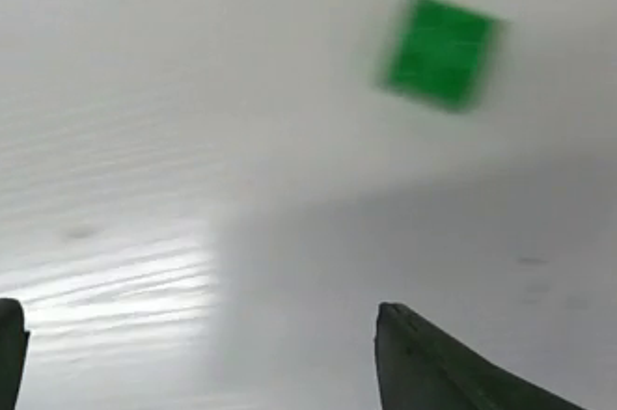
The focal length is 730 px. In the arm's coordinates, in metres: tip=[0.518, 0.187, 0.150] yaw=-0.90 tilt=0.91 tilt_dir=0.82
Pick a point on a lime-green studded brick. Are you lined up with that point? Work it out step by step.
Lime-green studded brick: pixel (442, 49)
Where the gripper would land, going straight down: (273, 286)
Error right in the image: about 0.059 m
Error up in the image: about 0.081 m
Image right, in the arm's axes = (cos(yaw), sin(yaw)) = (cos(-0.90), sin(-0.90)) = (0.622, -0.783)
Image up, in the arm's axes = (-sin(yaw), cos(yaw)) = (0.783, 0.622)
Move = error right * image right + error up * image up = 0.059 * (0.622, -0.783) + 0.081 * (0.783, 0.622) = (0.100, 0.004) m
Goal = tip + move = (0.518, 0.187) + (0.100, 0.004) = (0.618, 0.191) m
Distance to move = sqrt(0.100^2 + 0.004^2) = 0.100 m
Lined up (within 0.02 m)? 0.100 >= 0.02, so no
